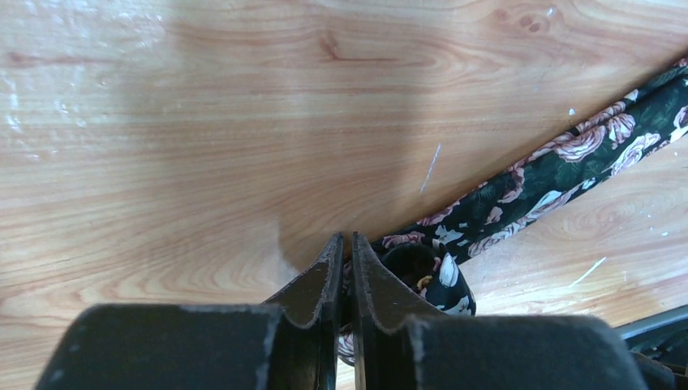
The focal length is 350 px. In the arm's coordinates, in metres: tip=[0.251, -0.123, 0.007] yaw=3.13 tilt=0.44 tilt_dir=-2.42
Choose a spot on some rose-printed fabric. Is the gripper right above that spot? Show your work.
Rose-printed fabric: pixel (641, 123)
Spot straight below the gripper: (345, 236)
Error right in the picture ≈ 0.137 m
Error up in the picture ≈ 0.041 m
Picture right, in the arm's axes = (cos(yaw), sin(yaw)) = (cos(3.13), sin(3.13)) = (-1.000, 0.012)
Picture up, in the arm's axes = (-sin(yaw), cos(yaw)) = (-0.012, -1.000)
Move = error right × picture right + error up × picture up = 0.137 × (-1.000, 0.012) + 0.041 × (-0.012, -1.000) = (-0.137, -0.039) m
New position = tip + move = (0.251, -0.123) + (-0.137, -0.039) = (0.114, -0.162) m
Length of the move = √((-0.137)² + (-0.039)²) = 0.142 m
Lined up (within 0.02 m)? 0.142 ≥ 0.02, so no
